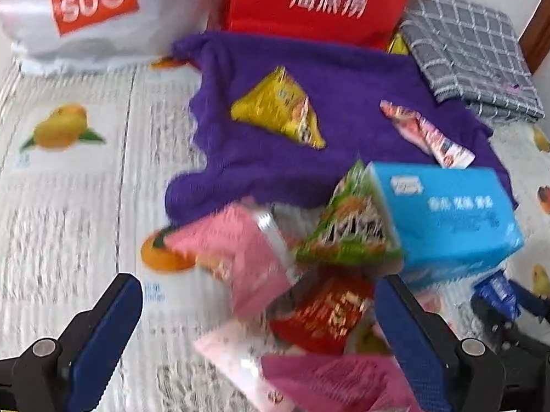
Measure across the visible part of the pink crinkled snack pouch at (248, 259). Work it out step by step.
True span ≈ 7.1 cm
Edge pixels: (206, 217), (282, 293)
Apparent span = √((282 - 206)² + (293 - 217)²) = 107 px
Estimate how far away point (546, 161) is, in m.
0.425
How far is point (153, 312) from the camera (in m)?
0.211
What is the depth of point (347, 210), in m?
0.214
